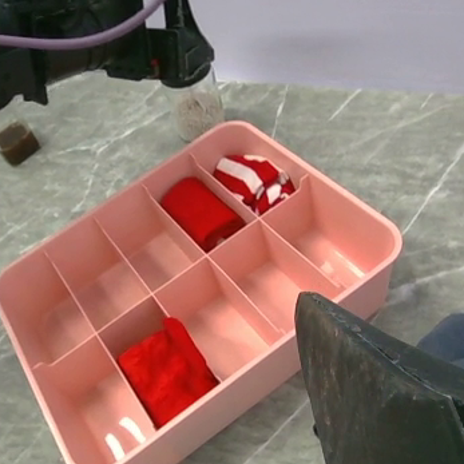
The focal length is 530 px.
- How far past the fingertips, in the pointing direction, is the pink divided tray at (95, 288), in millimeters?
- 239 mm
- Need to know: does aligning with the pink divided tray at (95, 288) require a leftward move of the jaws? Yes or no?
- Yes
